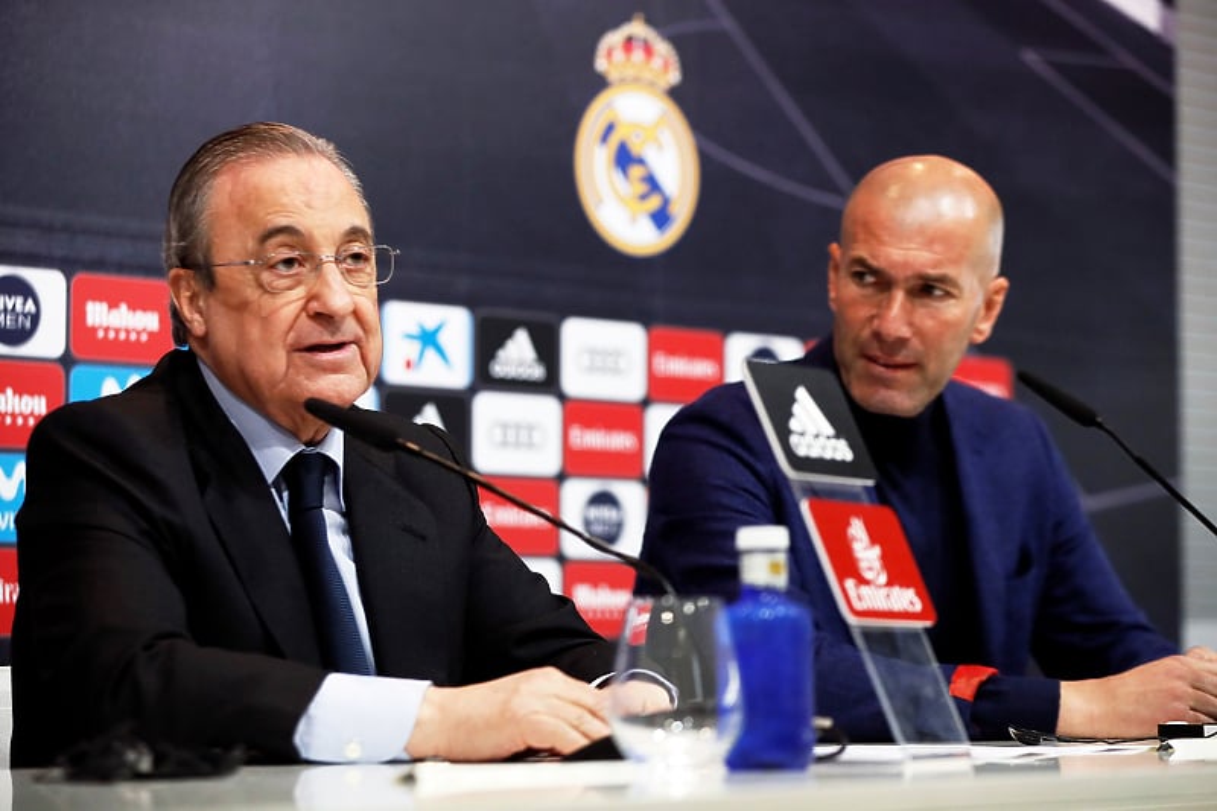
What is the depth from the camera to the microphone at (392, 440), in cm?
487.1
